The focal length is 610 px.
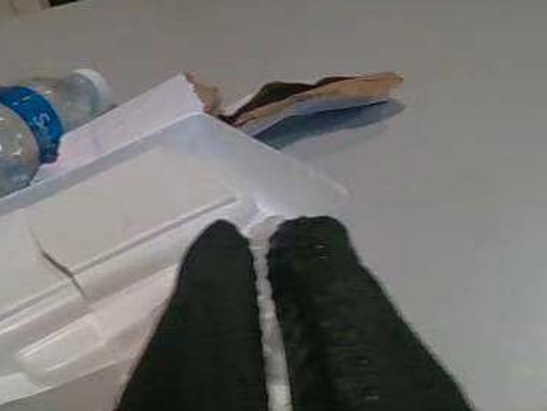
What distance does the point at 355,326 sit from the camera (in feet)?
0.23

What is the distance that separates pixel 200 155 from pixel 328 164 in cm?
6.7

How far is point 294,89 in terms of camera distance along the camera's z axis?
1.003 feet

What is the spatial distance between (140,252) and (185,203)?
0.102ft

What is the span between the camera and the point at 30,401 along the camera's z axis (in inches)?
6.36

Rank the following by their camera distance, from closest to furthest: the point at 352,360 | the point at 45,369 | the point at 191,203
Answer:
1. the point at 352,360
2. the point at 45,369
3. the point at 191,203

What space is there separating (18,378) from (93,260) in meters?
0.04

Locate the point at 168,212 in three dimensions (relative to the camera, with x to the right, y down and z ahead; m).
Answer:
(-0.038, 0.003, 0.219)

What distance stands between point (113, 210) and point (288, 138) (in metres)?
0.12

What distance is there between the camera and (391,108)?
1.077 feet

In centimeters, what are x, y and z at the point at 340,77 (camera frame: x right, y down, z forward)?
(3.6, -7.0, 33.6)

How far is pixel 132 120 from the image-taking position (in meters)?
0.30

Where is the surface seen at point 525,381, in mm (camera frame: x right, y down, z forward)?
(73, 52, 185)

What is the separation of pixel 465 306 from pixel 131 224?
4.69 inches

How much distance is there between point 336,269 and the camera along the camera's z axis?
8.2cm

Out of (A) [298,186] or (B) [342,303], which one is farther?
(A) [298,186]

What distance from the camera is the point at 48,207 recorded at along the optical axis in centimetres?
23.0

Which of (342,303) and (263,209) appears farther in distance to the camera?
(263,209)

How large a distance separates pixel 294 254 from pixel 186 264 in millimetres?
16

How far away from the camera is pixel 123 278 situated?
192 mm

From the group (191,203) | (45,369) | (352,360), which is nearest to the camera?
(352,360)

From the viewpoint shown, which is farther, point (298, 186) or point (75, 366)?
point (298, 186)

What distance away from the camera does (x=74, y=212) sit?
0.741 feet
